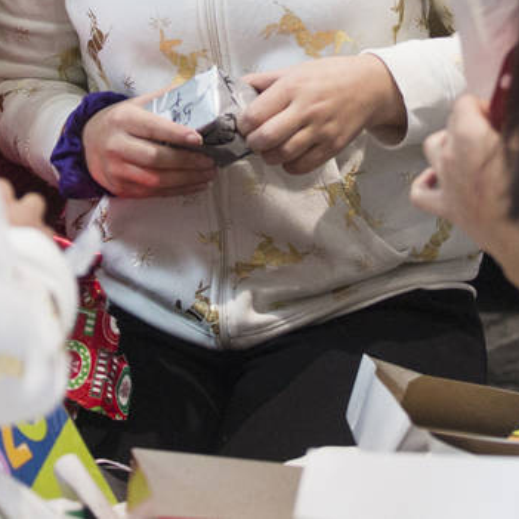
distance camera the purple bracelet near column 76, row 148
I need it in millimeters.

2002 millimeters

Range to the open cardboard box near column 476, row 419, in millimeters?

1759 millimeters

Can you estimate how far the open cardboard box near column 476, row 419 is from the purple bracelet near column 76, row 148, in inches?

16.0 inches

